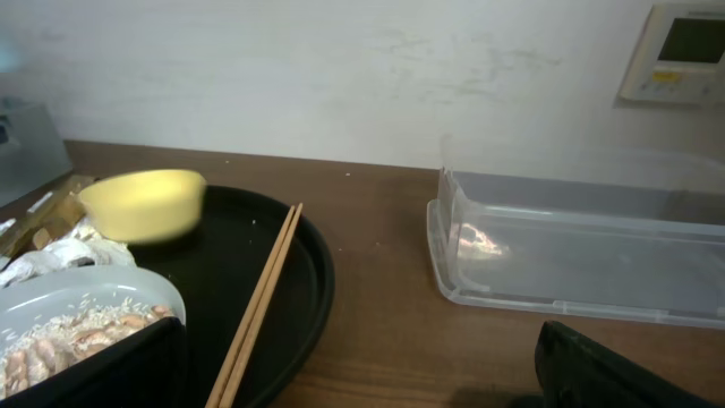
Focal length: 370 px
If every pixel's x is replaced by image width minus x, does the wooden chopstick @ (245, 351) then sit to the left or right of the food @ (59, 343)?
left
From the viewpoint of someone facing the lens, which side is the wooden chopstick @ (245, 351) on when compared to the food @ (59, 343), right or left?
left
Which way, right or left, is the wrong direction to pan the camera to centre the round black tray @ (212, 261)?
right
